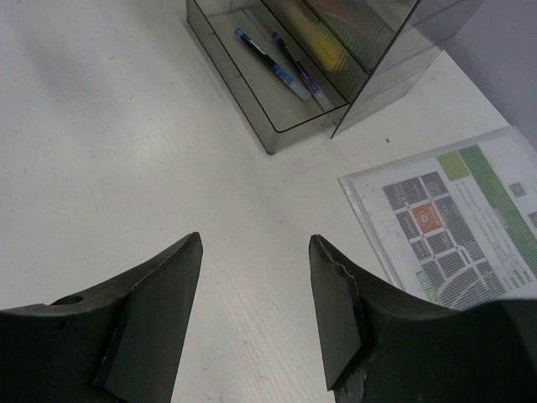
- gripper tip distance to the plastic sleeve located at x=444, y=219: 0.35 meters
